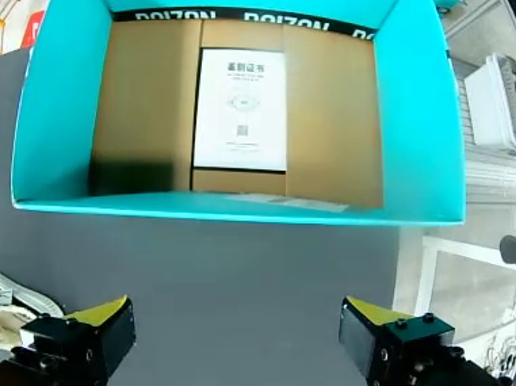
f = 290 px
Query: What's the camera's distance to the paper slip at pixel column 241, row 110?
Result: The camera is 13.6 inches from the paper slip at pixel column 241, row 110.
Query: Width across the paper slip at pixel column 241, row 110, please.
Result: Somewhere near 4.3 inches.
